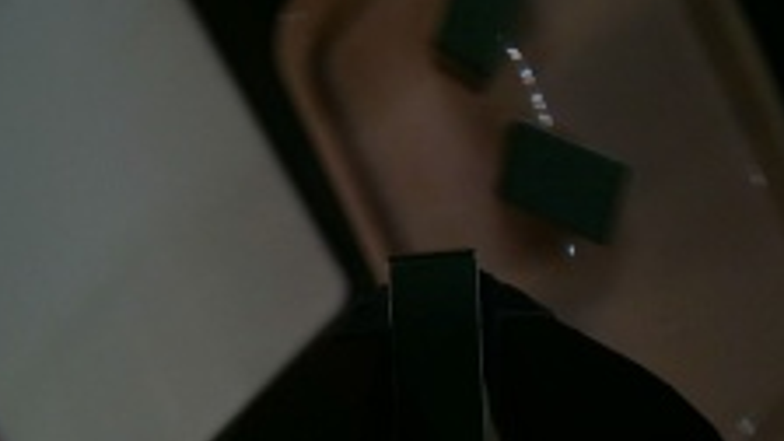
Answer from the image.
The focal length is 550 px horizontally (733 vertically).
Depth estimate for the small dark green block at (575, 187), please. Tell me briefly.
I'd say 17.0 centimeters.
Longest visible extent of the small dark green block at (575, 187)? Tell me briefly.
That's around 3.6 centimeters.
